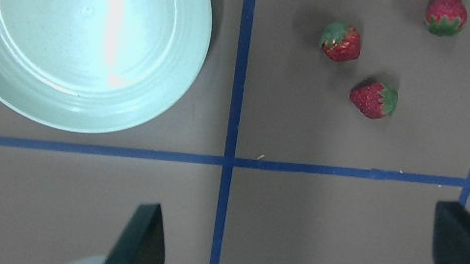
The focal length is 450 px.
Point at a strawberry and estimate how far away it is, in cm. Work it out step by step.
Position in the image: (446, 13)
Edges: (426, 13), (466, 13)
Size in pixels = 466 − 426 = 40 px
Physical size ≈ 3.0 cm
Depth = focal length × physical size / size in pixels = 450 × 3.0 / 40 = 33.8 cm
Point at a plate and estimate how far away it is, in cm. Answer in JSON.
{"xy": [80, 14], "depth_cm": 35.7}
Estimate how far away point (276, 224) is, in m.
0.455
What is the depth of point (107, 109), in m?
0.381
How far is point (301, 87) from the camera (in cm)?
39.8
